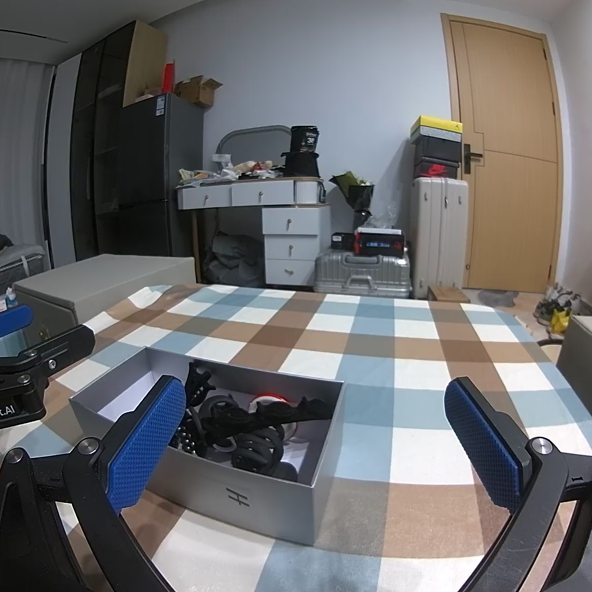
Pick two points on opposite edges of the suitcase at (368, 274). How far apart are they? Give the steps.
Actual span ~ 46.7 cm
Edge pixels: (314, 270), (409, 277)
Span in the image = sqrt((409 - 314)**2 + (277 - 270)**2) = 95 px
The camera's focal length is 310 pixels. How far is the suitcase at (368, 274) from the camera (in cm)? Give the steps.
Depth = focal length * actual span / span in the image = 310 * 46.7 / 95 = 152.4 cm
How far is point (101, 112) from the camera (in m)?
1.82
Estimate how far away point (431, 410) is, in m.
0.26
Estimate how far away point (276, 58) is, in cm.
186.9
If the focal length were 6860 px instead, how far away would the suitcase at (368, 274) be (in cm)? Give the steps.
Depth = focal length * actual span / span in the image = 6860 * 46.7 / 95 = 3372.2 cm
